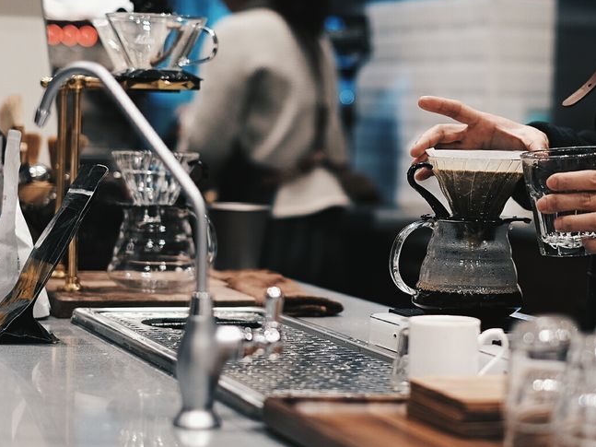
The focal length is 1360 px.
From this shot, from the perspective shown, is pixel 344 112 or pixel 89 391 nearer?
pixel 89 391

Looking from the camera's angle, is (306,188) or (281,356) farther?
(306,188)

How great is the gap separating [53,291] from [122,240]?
0.51ft

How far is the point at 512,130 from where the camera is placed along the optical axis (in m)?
2.09

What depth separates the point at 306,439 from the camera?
1376 millimetres

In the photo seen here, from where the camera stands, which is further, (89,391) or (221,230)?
(221,230)

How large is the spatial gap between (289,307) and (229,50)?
1859 mm

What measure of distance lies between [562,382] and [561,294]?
290 centimetres

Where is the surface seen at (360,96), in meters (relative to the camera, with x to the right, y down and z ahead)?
(0.26, -0.54, 5.75)

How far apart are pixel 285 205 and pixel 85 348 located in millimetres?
2189

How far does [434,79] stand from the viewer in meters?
5.24

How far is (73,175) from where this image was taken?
8.02ft

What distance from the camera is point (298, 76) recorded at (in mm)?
4150

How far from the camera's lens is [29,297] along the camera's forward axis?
6.74ft

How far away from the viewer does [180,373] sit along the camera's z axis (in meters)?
1.46

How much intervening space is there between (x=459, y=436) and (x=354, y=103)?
14.5 ft

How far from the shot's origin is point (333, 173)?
4271 mm

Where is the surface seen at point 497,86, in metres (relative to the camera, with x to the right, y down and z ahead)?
(0.73, -0.50, 4.94)

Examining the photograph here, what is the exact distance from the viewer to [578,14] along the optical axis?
15.0ft

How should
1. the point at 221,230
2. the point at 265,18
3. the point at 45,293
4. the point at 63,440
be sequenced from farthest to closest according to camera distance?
1. the point at 265,18
2. the point at 221,230
3. the point at 45,293
4. the point at 63,440

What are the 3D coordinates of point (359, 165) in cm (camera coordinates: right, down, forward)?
(26, -25, 576)

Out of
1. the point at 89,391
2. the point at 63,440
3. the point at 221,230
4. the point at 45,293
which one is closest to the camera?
the point at 63,440

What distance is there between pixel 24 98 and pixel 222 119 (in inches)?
56.4
